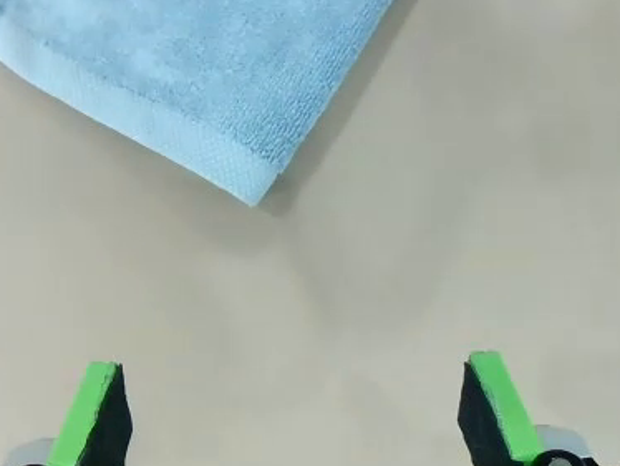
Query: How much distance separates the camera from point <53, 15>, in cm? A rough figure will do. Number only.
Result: 25
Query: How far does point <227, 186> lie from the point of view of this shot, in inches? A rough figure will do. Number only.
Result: 10
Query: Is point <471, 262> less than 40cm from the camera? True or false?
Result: True.
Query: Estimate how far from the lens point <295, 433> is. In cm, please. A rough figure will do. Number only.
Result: 28
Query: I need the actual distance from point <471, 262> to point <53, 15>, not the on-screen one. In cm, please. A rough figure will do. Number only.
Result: 23
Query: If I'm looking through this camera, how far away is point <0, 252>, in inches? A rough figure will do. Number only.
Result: 10
